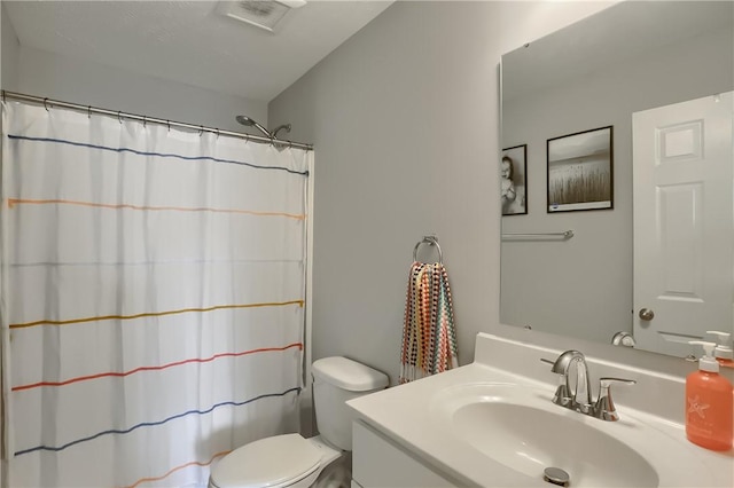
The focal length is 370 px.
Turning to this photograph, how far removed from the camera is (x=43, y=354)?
1489 millimetres

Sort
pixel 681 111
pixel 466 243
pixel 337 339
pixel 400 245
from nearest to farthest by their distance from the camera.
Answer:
pixel 681 111
pixel 466 243
pixel 400 245
pixel 337 339

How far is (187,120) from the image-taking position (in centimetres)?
246

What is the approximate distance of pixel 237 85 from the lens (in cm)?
244

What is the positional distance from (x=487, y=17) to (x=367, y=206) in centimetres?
87

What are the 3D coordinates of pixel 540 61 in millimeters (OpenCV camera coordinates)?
(516, -543, 1096)

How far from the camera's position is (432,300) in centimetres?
129

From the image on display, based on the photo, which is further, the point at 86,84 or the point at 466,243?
the point at 86,84

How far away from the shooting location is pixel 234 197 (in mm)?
1895

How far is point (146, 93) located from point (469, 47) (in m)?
2.03

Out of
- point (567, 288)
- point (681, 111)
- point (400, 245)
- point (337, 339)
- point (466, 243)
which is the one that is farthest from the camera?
point (337, 339)

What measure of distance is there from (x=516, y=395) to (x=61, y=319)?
1.74 meters

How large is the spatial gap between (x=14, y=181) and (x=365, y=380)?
1591mm

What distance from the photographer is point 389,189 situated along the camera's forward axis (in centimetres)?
161

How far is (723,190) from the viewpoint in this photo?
78 cm

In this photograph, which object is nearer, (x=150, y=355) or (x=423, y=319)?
(x=423, y=319)

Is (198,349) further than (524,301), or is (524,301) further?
(198,349)

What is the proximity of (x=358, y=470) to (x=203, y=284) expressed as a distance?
1.23 metres

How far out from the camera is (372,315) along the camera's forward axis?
1.71 m

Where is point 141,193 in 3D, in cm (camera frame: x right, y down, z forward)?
(-102, -23, 167)

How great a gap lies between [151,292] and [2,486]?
871 millimetres

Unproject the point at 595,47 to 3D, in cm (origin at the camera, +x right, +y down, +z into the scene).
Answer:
(61, -53, 99)

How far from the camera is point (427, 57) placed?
56.6 inches
